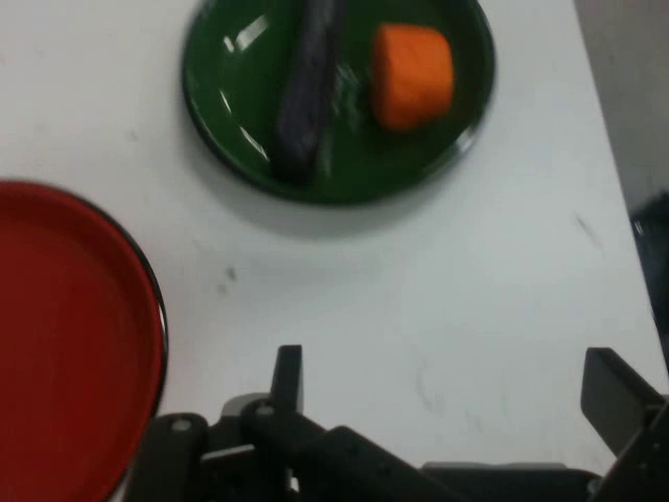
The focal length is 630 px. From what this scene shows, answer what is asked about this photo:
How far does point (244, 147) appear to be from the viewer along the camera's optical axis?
446mm

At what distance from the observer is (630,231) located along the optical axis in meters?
0.425

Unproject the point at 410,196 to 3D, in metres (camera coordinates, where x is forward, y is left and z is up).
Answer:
(0.439, -0.052, 0.038)

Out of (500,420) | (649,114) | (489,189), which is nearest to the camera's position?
(500,420)

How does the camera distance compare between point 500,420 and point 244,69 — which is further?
point 244,69

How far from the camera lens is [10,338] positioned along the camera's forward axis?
40.8cm

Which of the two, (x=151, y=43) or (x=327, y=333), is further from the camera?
(x=151, y=43)

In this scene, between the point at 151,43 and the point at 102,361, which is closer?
the point at 102,361

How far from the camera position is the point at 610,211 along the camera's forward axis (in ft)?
1.412

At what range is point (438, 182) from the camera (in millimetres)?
442

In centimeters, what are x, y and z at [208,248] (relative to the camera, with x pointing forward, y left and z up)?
(43.0, 8.6, 0.1)

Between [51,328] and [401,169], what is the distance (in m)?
0.254

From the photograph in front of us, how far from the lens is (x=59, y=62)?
484mm

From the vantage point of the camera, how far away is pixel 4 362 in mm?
402

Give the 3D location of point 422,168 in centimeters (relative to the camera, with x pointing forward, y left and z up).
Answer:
(42.0, -5.8, 5.4)

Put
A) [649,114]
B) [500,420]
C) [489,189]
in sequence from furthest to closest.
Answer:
[649,114] > [489,189] > [500,420]

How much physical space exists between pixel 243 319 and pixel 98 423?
106 mm

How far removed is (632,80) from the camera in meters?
1.233

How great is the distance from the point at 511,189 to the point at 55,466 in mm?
340

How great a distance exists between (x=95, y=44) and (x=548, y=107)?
343 millimetres

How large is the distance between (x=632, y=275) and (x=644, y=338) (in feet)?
0.136

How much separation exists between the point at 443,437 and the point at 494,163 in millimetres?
191

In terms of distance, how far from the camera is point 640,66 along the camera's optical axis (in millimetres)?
1246
